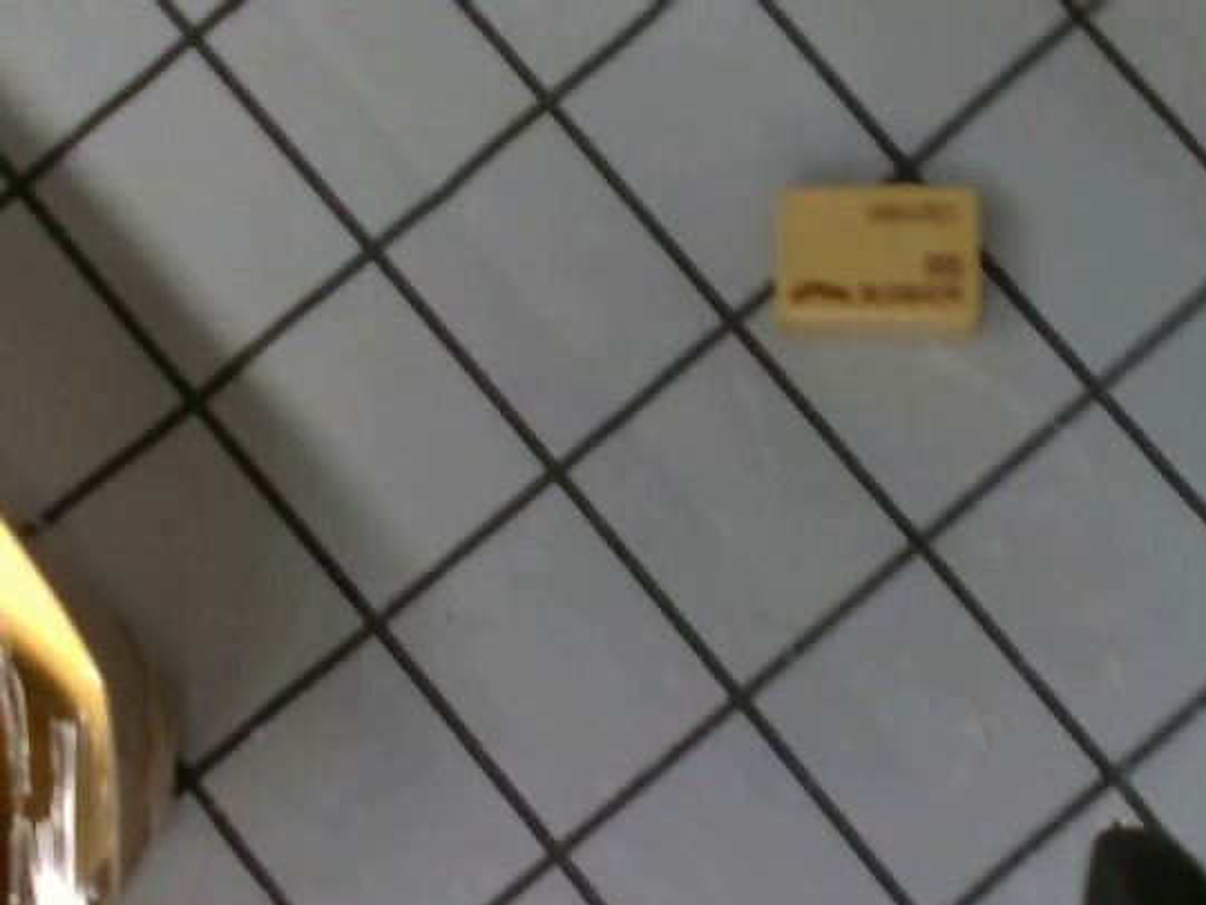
> Hey, how wide's the tan-yellow eraser? Round it. Don't use digits.
Four centimetres
> Report the depth value at the tan-yellow eraser. Round it. Don't use digits.
Twenty-five centimetres
